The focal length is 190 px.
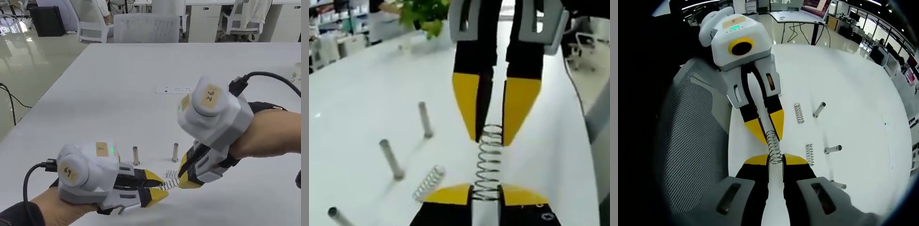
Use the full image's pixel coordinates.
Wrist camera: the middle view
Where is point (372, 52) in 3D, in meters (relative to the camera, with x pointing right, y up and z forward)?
(-0.521, 0.333, 0.992)

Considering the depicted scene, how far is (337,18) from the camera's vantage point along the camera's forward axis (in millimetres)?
3073

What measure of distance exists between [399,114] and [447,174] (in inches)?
7.24

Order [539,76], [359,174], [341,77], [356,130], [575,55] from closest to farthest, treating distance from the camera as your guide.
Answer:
[539,76] < [359,174] < [356,130] < [341,77] < [575,55]

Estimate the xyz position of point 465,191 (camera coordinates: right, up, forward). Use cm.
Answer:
(0.2, -4.3, 9.8)

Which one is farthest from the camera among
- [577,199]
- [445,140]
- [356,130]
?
[356,130]

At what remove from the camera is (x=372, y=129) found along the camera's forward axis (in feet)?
1.081

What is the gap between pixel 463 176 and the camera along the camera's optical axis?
0.737ft

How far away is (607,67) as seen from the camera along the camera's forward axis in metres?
2.562

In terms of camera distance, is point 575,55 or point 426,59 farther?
point 575,55

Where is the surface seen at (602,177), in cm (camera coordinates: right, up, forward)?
(20.9, -10.4, 21.7)

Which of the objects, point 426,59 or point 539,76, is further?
point 426,59

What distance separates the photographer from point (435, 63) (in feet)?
2.085

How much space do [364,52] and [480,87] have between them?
3.835ft

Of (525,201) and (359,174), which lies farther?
(359,174)

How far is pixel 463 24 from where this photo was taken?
12.5 centimetres

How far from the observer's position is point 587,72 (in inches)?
98.51

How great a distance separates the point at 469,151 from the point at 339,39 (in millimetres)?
3113

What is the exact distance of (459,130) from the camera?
0.302m

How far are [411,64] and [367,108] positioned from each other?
309 mm

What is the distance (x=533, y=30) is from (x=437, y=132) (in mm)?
232

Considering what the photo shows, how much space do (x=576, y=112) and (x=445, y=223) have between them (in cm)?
32.3

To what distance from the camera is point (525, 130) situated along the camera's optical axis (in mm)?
280
